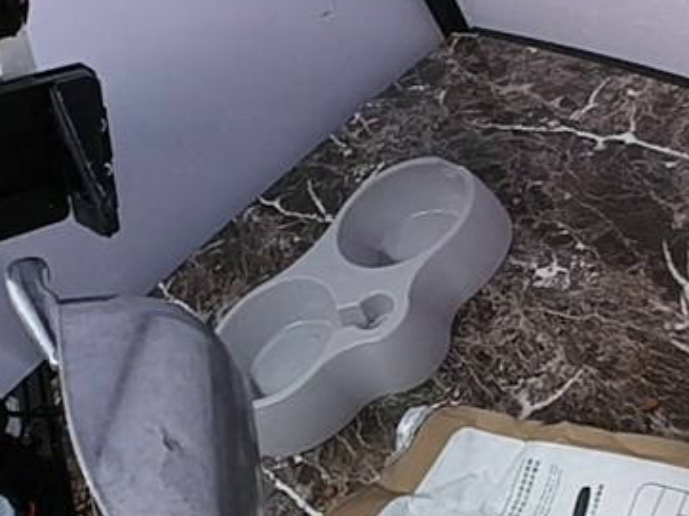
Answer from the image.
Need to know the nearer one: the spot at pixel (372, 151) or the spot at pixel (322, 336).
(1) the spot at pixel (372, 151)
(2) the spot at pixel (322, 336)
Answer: (2) the spot at pixel (322, 336)
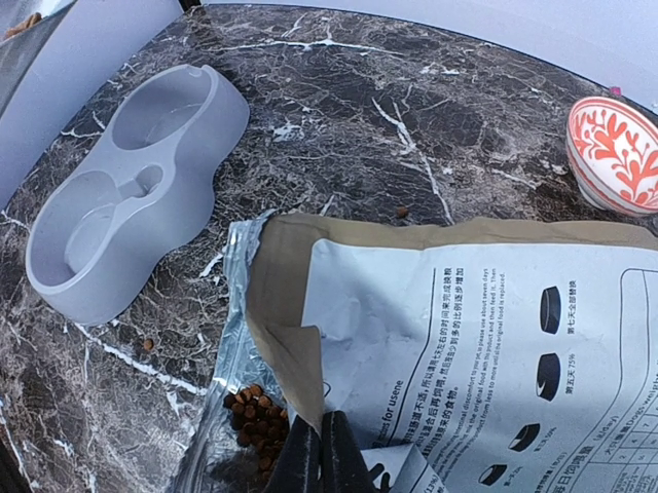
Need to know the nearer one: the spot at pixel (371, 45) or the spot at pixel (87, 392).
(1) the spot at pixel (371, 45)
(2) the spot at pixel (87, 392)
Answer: (2) the spot at pixel (87, 392)
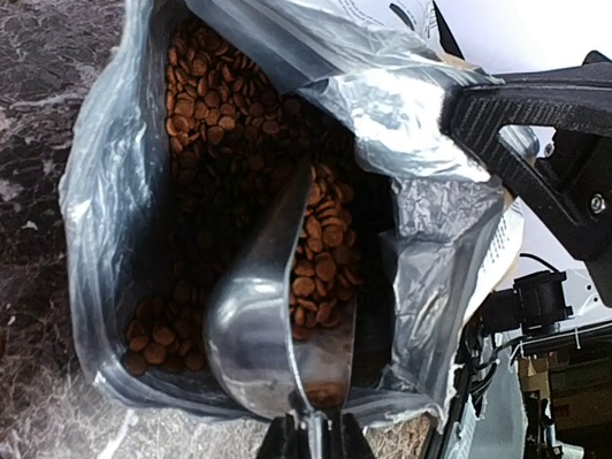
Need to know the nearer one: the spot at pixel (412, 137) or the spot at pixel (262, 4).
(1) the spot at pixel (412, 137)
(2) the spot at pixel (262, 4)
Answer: (2) the spot at pixel (262, 4)
